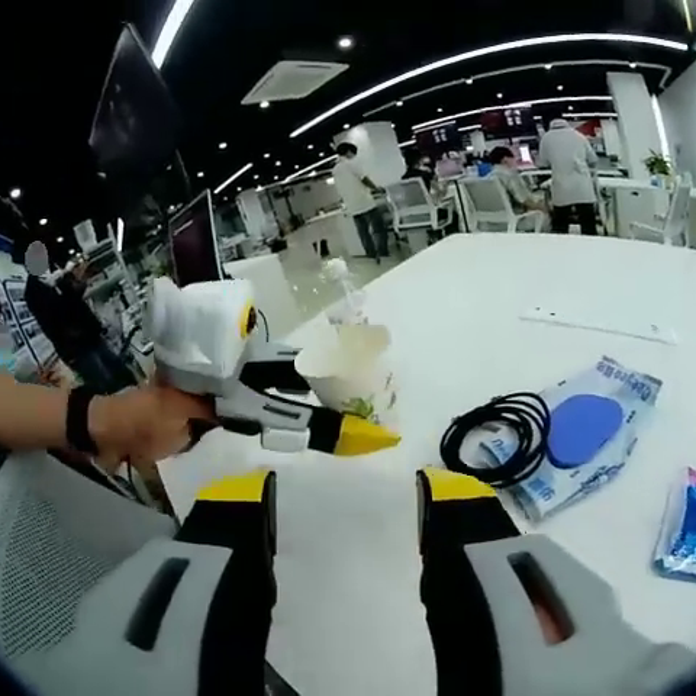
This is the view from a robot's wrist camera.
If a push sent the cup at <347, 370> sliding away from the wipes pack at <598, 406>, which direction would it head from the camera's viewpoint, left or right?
left
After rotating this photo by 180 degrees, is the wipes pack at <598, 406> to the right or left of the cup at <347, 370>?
left
